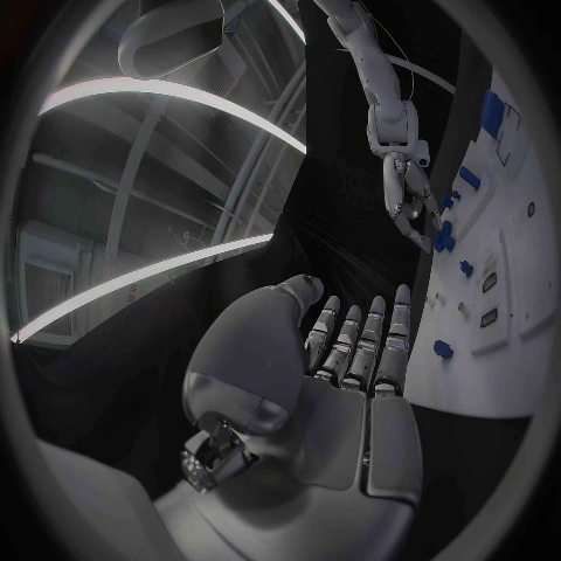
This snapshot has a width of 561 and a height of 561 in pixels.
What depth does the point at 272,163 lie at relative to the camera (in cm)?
317.1

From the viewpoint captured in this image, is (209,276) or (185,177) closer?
(209,276)

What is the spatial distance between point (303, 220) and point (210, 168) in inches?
68.10

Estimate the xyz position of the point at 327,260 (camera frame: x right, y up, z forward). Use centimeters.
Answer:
(39.4, 14.7, 135.0)

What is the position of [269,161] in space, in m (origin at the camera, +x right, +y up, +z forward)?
(-0.284, 2.067, 3.089)

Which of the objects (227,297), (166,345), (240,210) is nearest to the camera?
(166,345)

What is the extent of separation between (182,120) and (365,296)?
8.974ft

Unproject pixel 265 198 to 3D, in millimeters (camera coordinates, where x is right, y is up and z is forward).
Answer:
(-376, 1505, 3419)

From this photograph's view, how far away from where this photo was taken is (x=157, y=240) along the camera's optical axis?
2027mm

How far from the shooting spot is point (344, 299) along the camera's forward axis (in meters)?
1.143

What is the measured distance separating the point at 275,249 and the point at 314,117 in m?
1.177

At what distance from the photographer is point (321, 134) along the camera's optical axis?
4.374ft

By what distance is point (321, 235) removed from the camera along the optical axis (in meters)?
1.497

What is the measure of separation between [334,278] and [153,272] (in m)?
1.748

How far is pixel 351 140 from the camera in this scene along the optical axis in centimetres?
116.3

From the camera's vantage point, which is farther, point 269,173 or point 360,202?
point 269,173

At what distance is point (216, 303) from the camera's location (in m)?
1.005

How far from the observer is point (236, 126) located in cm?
215.9

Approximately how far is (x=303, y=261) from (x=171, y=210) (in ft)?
6.915

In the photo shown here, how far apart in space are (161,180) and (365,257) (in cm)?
263.7

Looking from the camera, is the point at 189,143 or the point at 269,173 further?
the point at 269,173

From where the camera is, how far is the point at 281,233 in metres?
1.648

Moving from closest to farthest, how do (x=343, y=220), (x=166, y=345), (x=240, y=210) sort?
(x=166, y=345), (x=343, y=220), (x=240, y=210)
